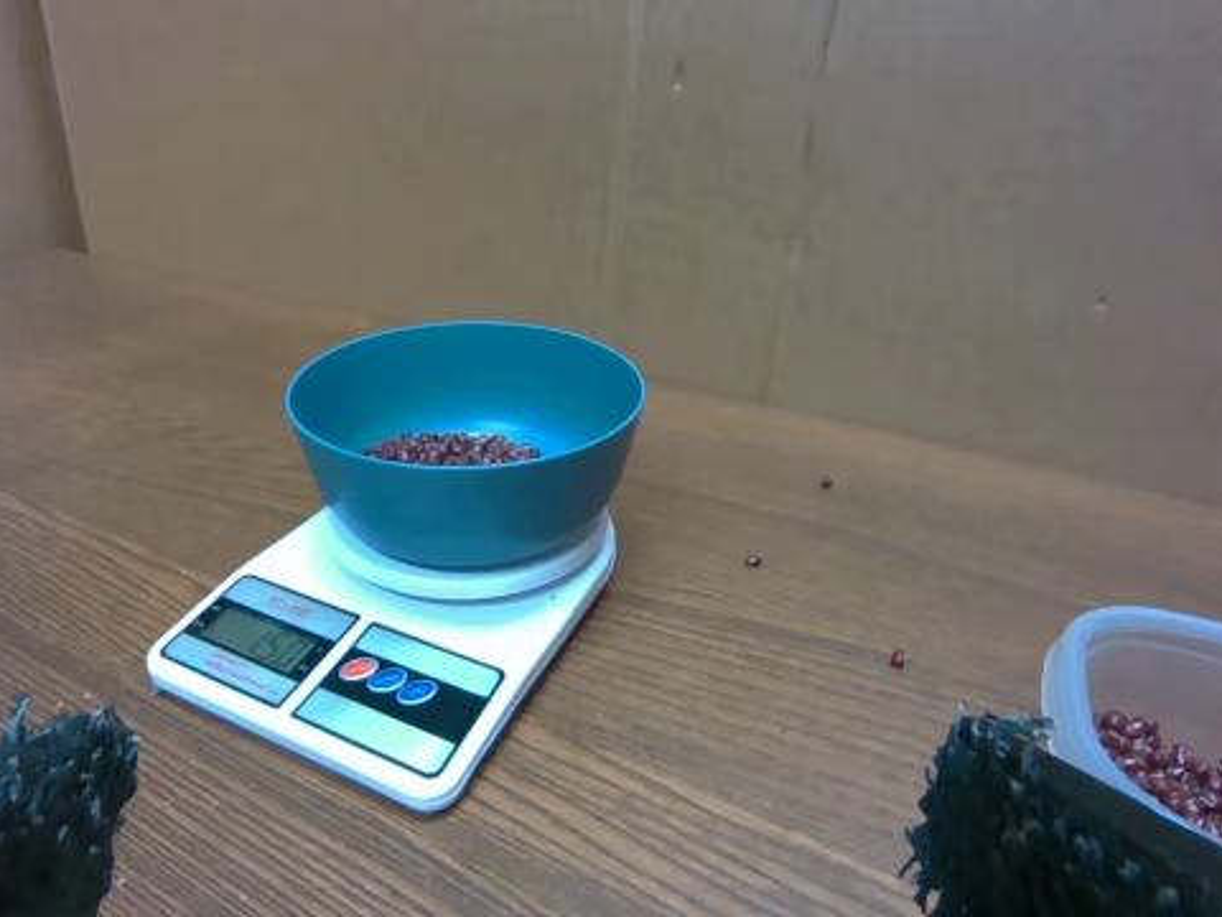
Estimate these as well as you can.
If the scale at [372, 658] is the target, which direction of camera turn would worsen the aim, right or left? Right.
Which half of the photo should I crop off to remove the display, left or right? Left.
